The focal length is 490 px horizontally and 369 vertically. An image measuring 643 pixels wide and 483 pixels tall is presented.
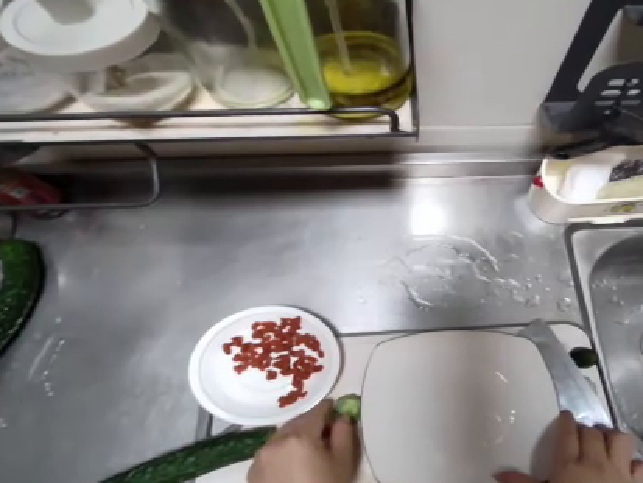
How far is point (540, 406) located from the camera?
0.44 metres

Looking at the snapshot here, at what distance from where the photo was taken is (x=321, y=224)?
60.2 centimetres

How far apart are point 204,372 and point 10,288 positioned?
25.2cm

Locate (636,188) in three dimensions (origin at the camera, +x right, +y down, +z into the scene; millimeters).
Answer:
(338, -75, 476)

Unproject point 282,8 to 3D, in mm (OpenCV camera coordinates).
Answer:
(-14, -128, 207)

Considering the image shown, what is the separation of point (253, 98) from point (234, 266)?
11.94 inches

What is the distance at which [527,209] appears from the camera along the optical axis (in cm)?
56.2

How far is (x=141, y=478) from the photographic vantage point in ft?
1.56

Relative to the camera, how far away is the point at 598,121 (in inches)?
15.05

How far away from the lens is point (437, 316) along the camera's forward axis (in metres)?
0.52

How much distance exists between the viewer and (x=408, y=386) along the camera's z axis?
0.47 meters

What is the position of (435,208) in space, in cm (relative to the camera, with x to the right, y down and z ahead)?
(14.1, -5.4, 58.3)

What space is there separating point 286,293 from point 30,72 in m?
0.35

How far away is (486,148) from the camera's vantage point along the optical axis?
54.3 centimetres

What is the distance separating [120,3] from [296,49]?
12.0cm

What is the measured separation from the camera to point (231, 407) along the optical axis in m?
0.51
